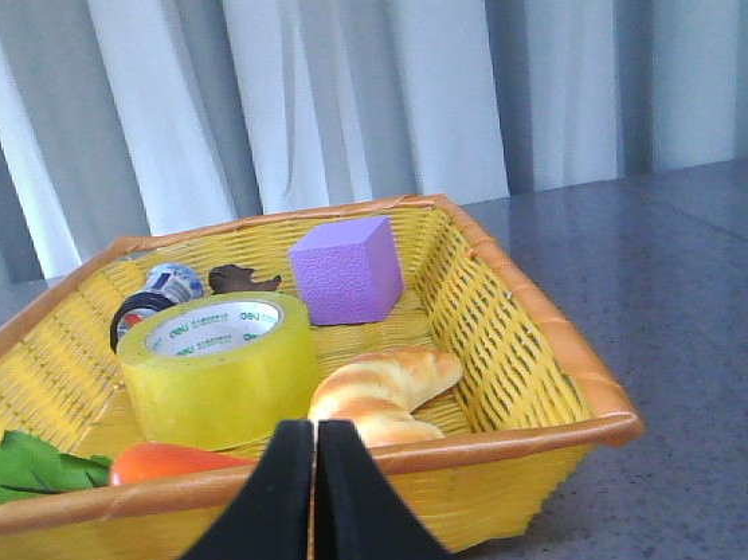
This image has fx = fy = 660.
Operator: How far does the croissant at 384,390 sit from the green leaf at 11,468? Roughly is fine. Say it as you would aloud.
Robot: Sixteen centimetres
Operator: Ignore everything else; how wide is the tape at 218,369? Roughly is fine. Say it as you would aloud.
Robot: Eleven centimetres
Operator: Find the distance between the tape at 218,369 and the camera. Roughly is fine. Say it as you would aloud.
Robot: Thirty-four centimetres
